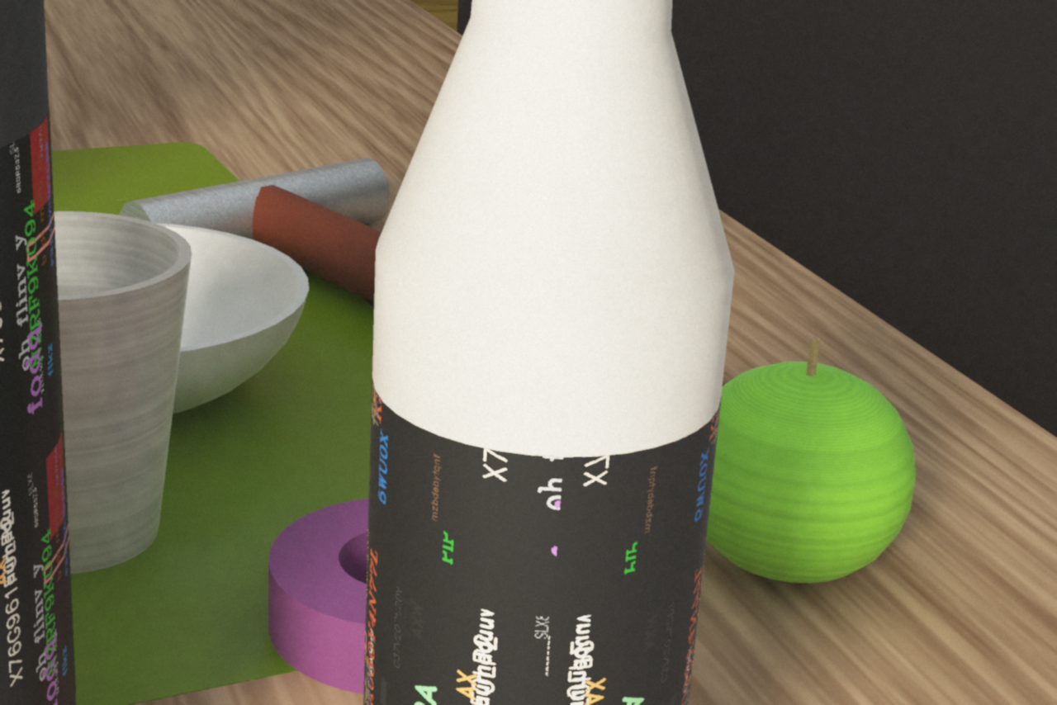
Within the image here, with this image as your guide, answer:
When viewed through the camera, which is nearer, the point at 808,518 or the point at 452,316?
the point at 452,316

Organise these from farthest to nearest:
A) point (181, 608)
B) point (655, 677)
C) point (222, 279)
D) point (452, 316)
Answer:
point (222, 279)
point (181, 608)
point (655, 677)
point (452, 316)

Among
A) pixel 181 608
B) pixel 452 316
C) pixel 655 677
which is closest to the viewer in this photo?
pixel 452 316

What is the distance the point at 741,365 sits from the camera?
0.624 m

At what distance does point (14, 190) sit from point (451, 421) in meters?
0.079

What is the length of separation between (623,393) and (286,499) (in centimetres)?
24.8

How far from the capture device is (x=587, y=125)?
0.891ft

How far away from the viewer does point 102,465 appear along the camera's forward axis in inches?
17.84

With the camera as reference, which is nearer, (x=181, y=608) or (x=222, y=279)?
(x=181, y=608)

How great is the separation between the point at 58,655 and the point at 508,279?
0.119 metres

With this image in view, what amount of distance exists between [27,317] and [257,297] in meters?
0.304

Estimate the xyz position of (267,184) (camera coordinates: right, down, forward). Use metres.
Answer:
(-0.102, -0.066, 0.699)

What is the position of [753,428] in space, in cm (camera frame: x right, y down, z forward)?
(5.8, 2.0, 45.9)

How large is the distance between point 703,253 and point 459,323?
0.041 meters

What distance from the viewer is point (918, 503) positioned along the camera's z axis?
53.2cm

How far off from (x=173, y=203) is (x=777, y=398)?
0.972ft

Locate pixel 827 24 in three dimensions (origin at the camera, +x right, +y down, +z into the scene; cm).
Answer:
(17.1, -18.8, 102.5)

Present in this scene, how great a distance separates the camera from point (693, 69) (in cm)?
118.8

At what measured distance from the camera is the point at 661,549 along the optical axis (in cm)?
29.6

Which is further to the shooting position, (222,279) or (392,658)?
(222,279)

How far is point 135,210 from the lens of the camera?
2.192 feet

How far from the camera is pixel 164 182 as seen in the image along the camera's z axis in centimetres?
77.9

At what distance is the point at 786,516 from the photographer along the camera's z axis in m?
0.454
